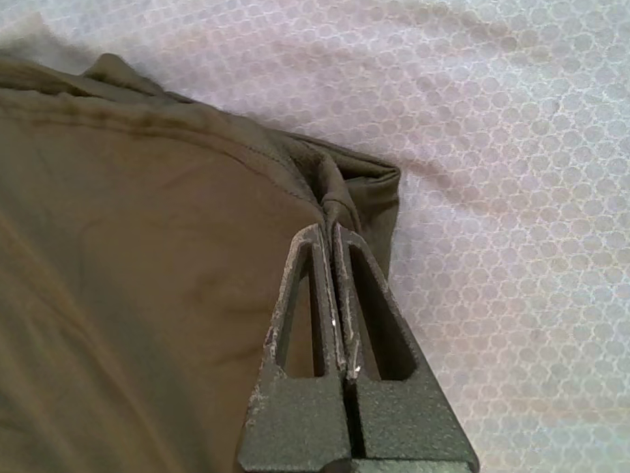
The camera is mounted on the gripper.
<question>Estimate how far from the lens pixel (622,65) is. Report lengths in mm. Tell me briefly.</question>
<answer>179 mm from the camera.</answer>
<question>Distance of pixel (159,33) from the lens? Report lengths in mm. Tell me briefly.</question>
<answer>Somewhere near 226 mm.</answer>
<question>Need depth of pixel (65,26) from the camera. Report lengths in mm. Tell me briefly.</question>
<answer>Its depth is about 243 mm.</answer>
